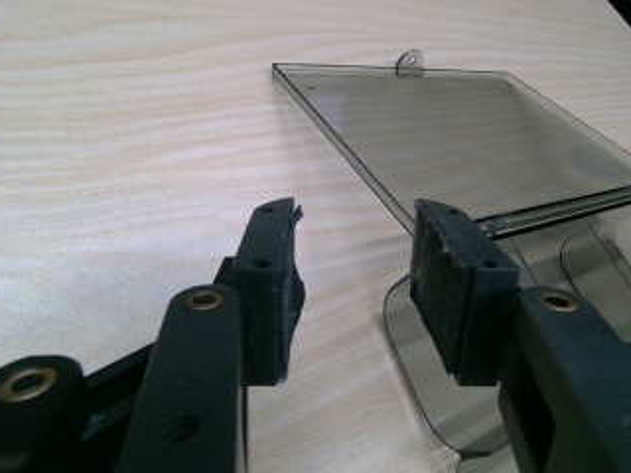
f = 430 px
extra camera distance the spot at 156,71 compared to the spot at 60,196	40 mm
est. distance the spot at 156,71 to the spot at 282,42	73 mm
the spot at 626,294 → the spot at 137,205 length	255 mm
